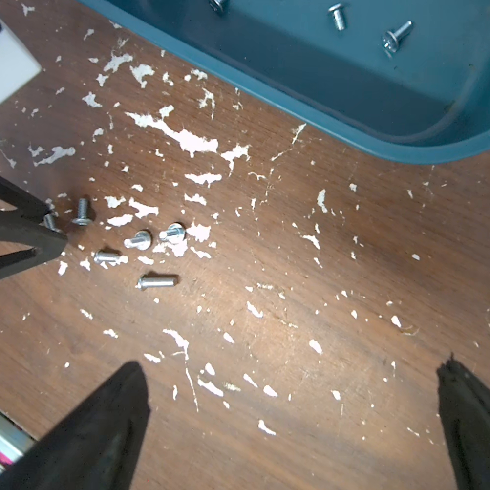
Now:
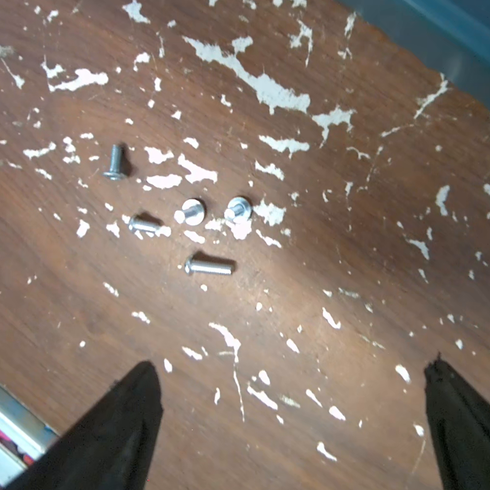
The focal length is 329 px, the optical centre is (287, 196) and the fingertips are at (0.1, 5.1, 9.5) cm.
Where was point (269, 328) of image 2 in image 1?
[209, 326]
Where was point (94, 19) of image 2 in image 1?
[63, 110]
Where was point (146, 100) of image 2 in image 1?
[103, 162]
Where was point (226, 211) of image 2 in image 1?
[167, 236]
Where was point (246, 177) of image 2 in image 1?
[179, 207]
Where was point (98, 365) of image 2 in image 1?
[80, 381]
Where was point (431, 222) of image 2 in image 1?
[316, 219]
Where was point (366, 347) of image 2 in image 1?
[284, 329]
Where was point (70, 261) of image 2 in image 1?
[54, 296]
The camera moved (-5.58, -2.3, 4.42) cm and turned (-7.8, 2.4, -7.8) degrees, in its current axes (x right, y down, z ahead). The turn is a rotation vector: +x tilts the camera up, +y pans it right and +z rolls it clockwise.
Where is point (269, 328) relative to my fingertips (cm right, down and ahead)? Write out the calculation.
Match in image 1: (209, 326)
Lens distortion: small
Corrected for the turn = (209, 326) rotated by (7.8, -2.4, 7.8) degrees = (184, 266)
Disparity in x = 184 - 269 = -85 px
Pixels from centre = 184 - 287 = -103 px
Depth = (focal length × move right - pixels from centre × move ahead) / disparity = (329 × (-5.58) - (-103) × 4.42) / (-85) = (-1835.82 - (-455.26)) / (-85) = -1380.56 / (-85) = 16.2 cm
Right of the camera ≈ -0.9 cm
Down from the camera ≈ 6.1 cm
From the fingertips = (right, down, depth) - fingertips = (-0.9, 6.1, 16.2) - (0.1, 5.1, 9.5) = (-1.0, 1.0, 6.7) cm
Between the fingers? no
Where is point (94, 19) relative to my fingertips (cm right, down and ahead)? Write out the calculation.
Match in image 1: (63, 110)
Lens distortion: small
Corrected for the turn = (63, 110) rotated by (7.8, -2.4, 7.8) degrees = (47, 23)
Disparity in x = 47 - 94 = -47 px
Pixels from centre = 47 - 287 = -240 px
Depth = (focal length × move right - pixels from centre × move ahead) / disparity = (329 × (-5.58) - (-240) × 4.42) / (-47) = (-1835.82 - (-1060.8)) / (-47) = -775.02 / (-47) = 16.5 cm
Right of the camera ≈ -9.7 cm
Down from the camera ≈ -8.2 cm
From the fingertips = (right, down, depth) - fingertips = (-9.7, -8.2, 16.5) - (0.1, 5.1, 9.5) = (-9.8, -13.3, 7.0) cm
Between the fingers? no
